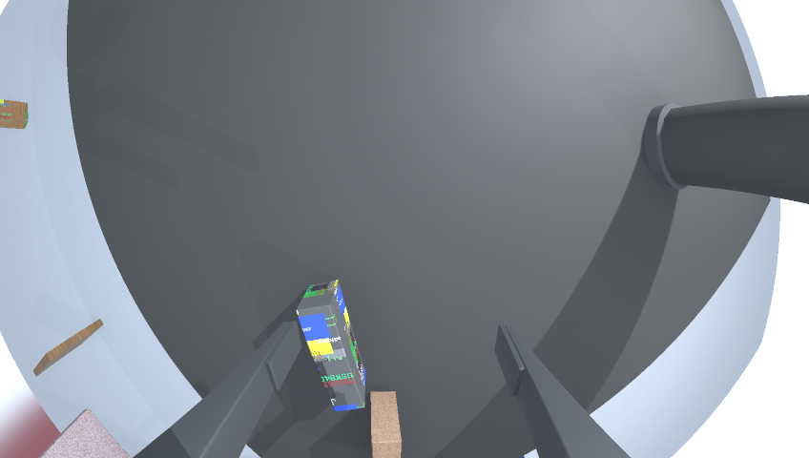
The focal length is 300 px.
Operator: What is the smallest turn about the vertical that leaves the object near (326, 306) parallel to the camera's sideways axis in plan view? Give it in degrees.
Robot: Roughly 79°.
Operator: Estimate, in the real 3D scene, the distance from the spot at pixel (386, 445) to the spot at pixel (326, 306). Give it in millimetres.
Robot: Roughly 112 mm.
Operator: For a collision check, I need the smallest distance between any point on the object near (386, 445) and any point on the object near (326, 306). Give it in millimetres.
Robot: Roughly 23 mm.
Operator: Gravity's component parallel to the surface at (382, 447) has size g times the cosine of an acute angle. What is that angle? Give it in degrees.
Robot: Roughly 90°.
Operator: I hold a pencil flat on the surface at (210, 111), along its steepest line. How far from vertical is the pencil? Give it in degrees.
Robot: Roughly 90°.
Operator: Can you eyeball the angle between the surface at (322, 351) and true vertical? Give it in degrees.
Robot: Roughly 90°.
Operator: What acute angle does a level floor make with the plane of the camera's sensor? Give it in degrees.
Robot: Roughly 11°.
